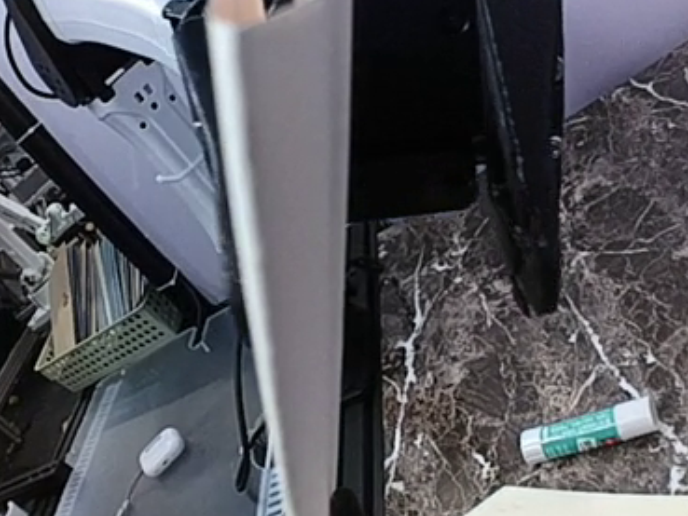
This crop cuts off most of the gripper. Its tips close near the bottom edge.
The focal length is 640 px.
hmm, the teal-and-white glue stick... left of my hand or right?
Right.
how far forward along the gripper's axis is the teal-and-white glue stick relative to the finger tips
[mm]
~184 millimeters.
